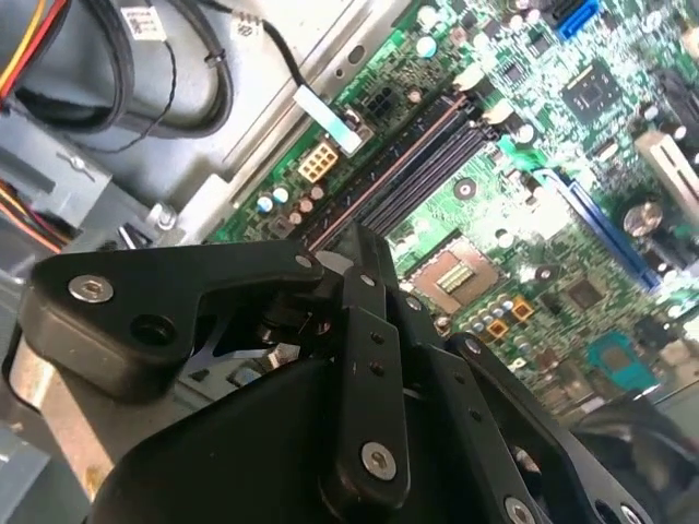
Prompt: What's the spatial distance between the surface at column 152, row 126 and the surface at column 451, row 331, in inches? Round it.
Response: They're about 8 in apart.

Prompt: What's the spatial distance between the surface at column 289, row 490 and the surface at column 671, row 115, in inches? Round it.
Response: They're about 10 in apart.

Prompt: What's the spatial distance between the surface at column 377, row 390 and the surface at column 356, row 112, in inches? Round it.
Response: They're about 6 in apart.

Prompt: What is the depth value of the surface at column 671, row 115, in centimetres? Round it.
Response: It's 21 cm away.

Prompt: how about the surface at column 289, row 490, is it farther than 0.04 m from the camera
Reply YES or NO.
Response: YES

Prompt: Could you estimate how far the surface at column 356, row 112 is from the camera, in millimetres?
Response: Looks like 204 mm.

